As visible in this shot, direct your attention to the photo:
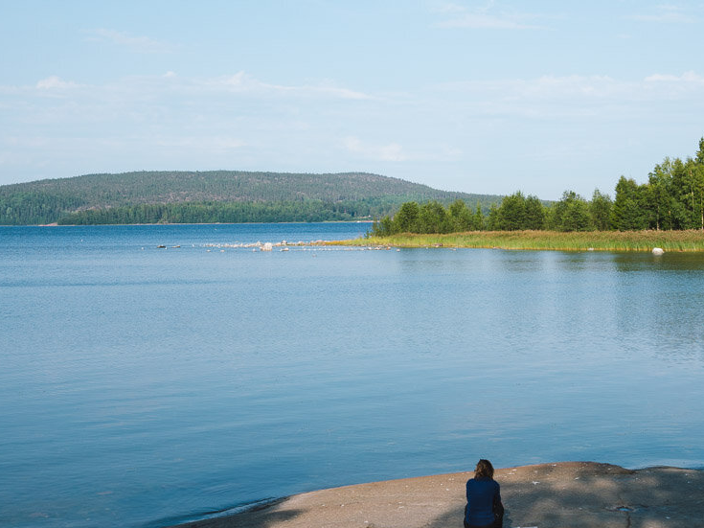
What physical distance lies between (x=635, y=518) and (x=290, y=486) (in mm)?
8461

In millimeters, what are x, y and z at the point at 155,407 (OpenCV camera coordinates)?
(-5929, 4405, 29800)

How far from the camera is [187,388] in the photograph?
3314 centimetres

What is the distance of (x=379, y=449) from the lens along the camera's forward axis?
23.0 m

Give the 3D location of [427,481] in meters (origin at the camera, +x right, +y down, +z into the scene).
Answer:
(1.52, 4.24, 18.07)

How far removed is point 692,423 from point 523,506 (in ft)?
34.4

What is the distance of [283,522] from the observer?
15.9 m

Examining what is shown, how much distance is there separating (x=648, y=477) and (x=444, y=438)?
757 cm

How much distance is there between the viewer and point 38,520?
18748 mm

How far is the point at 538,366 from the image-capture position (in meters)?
34.5

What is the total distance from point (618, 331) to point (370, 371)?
14.7 m

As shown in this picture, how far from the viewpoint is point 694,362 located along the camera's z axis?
33.2m

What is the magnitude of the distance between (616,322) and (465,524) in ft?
118

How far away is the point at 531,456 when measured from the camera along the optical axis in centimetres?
2142

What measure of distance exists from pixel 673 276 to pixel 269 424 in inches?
2228

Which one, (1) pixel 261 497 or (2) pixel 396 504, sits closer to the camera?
(2) pixel 396 504

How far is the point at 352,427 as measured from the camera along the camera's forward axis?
2556 centimetres

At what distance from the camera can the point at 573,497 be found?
1572 cm

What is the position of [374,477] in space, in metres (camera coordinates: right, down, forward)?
(0.55, 4.68, 20.48)
